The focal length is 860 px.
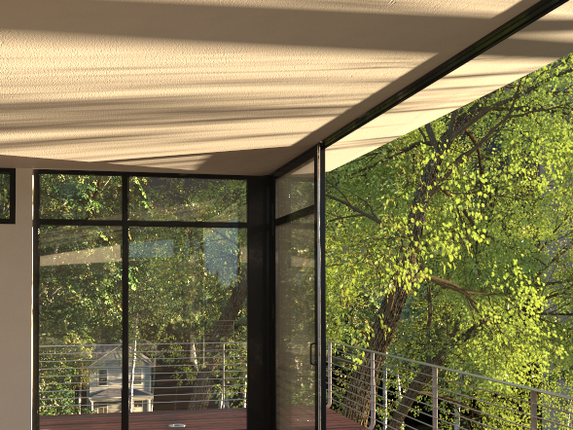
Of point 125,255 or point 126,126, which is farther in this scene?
point 125,255

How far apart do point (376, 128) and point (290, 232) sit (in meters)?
1.54

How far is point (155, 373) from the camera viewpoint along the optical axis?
7978mm

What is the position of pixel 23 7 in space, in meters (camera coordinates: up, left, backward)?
(0.57, 0.73, -2.46)

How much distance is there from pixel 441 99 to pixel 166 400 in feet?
13.6

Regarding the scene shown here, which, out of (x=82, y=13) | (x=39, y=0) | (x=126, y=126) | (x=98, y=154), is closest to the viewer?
(x=39, y=0)

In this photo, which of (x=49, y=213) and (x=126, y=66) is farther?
(x=49, y=213)

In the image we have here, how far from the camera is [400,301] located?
1186cm

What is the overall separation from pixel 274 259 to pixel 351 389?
3962mm

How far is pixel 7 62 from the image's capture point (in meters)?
3.01

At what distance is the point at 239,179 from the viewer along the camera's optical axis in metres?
8.29

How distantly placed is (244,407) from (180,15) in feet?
19.4

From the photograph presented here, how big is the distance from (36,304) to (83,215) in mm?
898

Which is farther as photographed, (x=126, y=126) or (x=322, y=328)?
(x=322, y=328)

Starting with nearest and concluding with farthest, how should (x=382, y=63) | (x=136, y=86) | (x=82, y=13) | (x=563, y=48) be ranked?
1. (x=82, y=13)
2. (x=136, y=86)
3. (x=382, y=63)
4. (x=563, y=48)

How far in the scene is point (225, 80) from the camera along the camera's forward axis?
3.79m

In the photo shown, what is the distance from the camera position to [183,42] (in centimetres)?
307

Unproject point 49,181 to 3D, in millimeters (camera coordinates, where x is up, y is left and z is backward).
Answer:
(298, 2142, -7921)

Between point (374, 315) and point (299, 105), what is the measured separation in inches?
1408

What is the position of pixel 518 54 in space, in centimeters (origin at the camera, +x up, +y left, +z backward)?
(79, -114, -424)

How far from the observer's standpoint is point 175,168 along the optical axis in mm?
6746

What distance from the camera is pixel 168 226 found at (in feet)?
26.6

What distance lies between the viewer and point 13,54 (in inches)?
115
